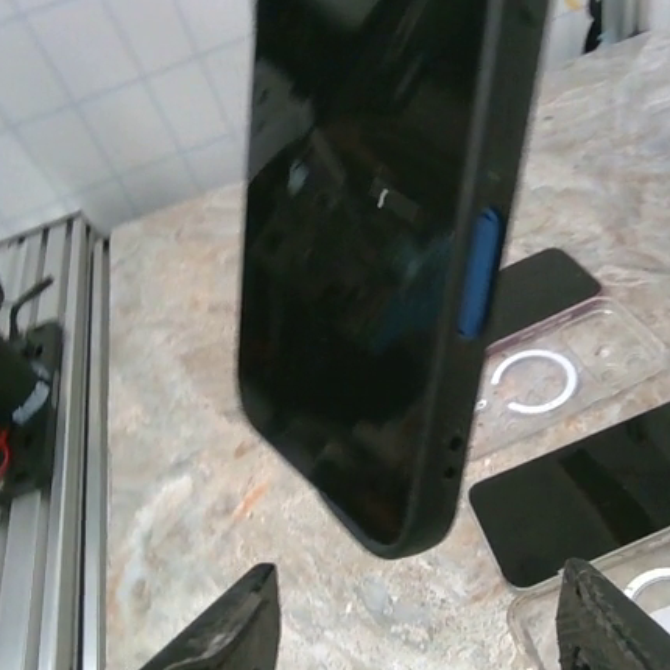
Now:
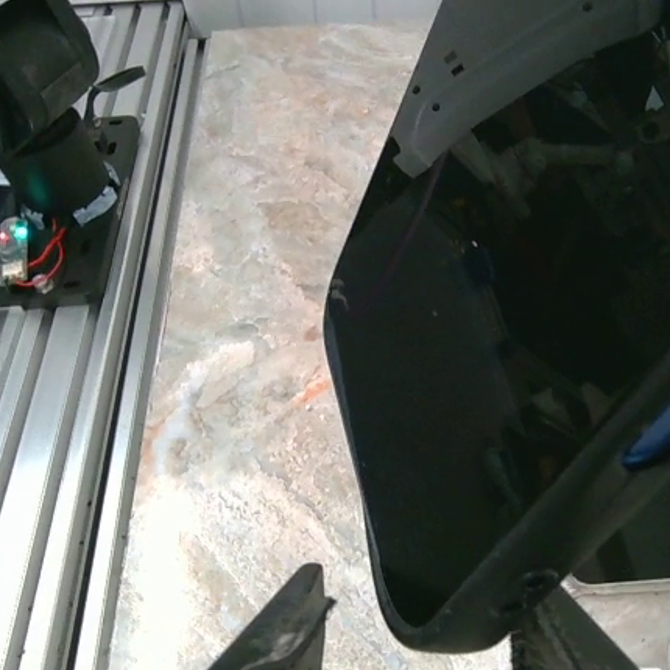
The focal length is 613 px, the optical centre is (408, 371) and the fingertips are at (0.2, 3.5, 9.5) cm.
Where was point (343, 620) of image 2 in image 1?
out of view
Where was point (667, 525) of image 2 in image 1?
[585, 512]
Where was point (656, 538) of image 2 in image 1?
[578, 527]
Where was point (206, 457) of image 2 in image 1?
[166, 589]
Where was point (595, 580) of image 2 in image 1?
[528, 584]
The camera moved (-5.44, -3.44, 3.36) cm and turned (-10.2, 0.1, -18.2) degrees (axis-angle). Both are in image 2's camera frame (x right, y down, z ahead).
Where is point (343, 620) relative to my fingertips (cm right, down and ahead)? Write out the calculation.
In image 1: out of view, so can't triangulate
Depth by eye ≈ 28.8 cm
Right of the camera = (x − centre x) × depth / focal length = (343 − 408) × 28.8 / 613 = -3.1 cm
Down from the camera = (y − centre y) × depth / focal length = (620 − 371) × 28.8 / 613 = 11.7 cm
From the fingertips = (right, down, depth) − fingertips = (-3.1, 11.7, 28.8) − (0.2, 3.5, 9.5) = (-3.3, 8.2, 19.3) cm
Would the fingertips close on that exact spot? no
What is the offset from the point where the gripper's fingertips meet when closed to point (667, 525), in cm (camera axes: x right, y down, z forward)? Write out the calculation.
In image 1: (585, 512)
Lens distortion: small
Without the rotation = (585, 512) rotated by (10.2, -0.1, 18.2) degrees = (544, 448)
Disparity in x = 544 − 667 = -123 px
Pixels from centre = 544 − 408 = 136 px
Depth = (focal length × move right − pixels from centre × move ahead) / disparity = (613 × (-5.44) − 136 × 3.36) / (-123) = (-3334.72 − 456.96) / (-123) = -3791.68 / (-123) = 30.8 cm
Right of the camera ≈ 13.2 cm
Down from the camera ≈ 7.8 cm
From the fingertips = (right, down, depth) − fingertips = (13.2, 7.8, 30.8) − (0.2, 3.5, 9.5) = (13.0, 4.3, 21.3) cm
Would the fingertips close on that exact spot? no
